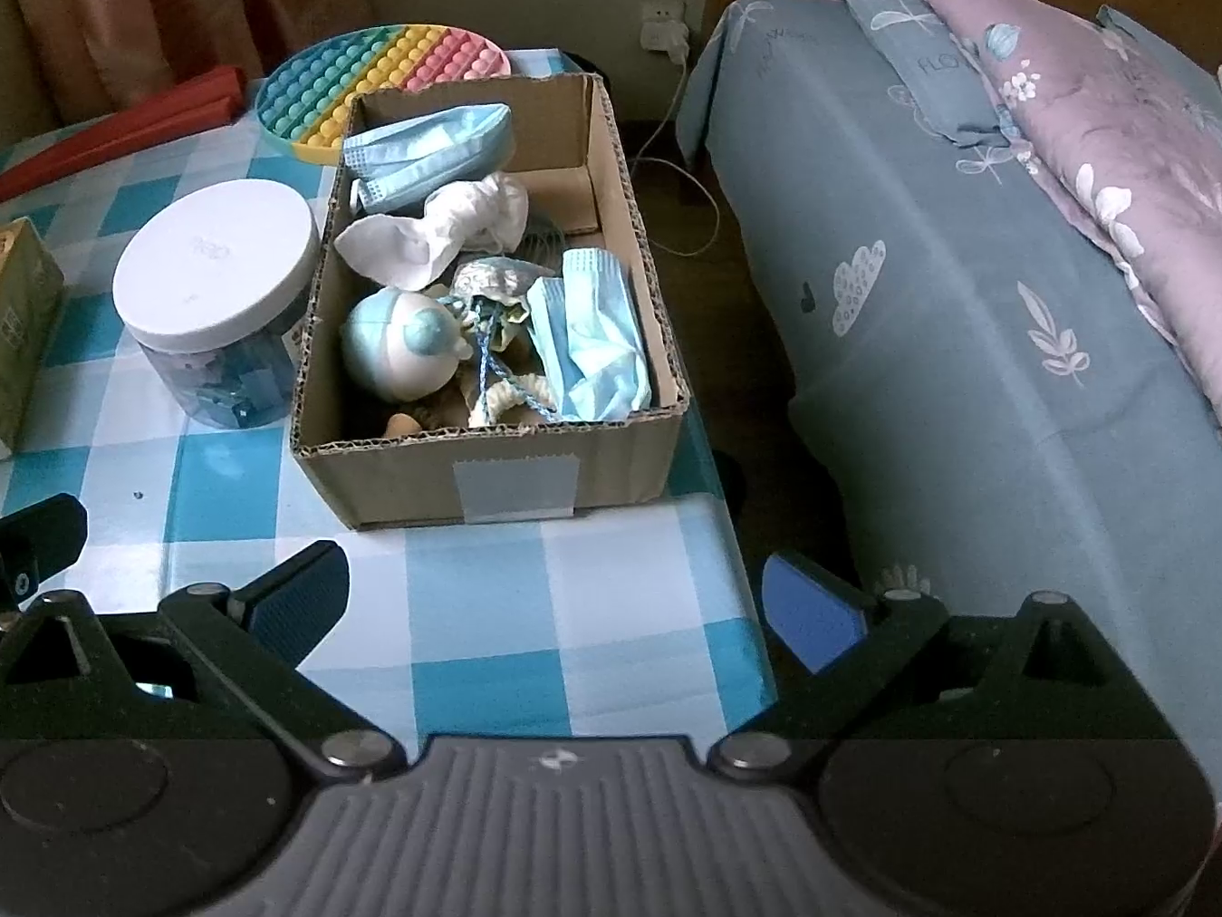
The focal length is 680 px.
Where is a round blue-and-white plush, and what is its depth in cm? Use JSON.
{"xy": [399, 347], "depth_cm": 25.3}
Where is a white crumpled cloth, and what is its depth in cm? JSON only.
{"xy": [436, 225], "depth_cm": 28.8}
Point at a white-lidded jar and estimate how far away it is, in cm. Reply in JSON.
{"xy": [214, 306], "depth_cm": 23.9}
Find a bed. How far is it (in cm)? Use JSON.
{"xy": [1034, 320], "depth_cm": 50.5}
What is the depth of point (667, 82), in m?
1.21
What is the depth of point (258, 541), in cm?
25.5
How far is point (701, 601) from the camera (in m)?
0.25
